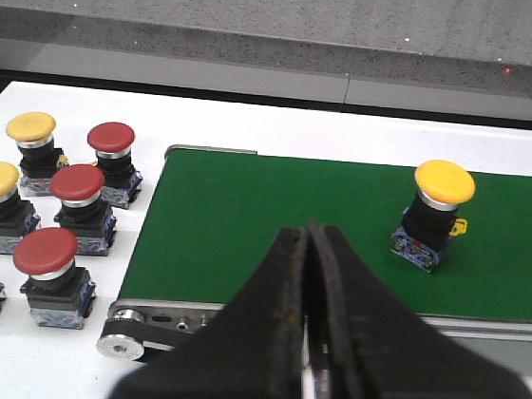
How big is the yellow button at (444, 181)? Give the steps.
Physical span ≈ 3.8 cm
Edge pixels: (416, 181), (473, 181)
Span in the image = 473 - 416 = 57 px
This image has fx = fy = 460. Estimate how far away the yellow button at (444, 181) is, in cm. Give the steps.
Distance = focal length · physical span / span in the image = 460 · 3.8 / 57 = 30.7 cm
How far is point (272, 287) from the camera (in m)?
0.09
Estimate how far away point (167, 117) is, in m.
0.56
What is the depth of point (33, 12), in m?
0.53
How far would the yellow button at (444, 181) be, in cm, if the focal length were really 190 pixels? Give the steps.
Distance = focal length · physical span / span in the image = 190 · 3.8 / 57 = 12.7 cm
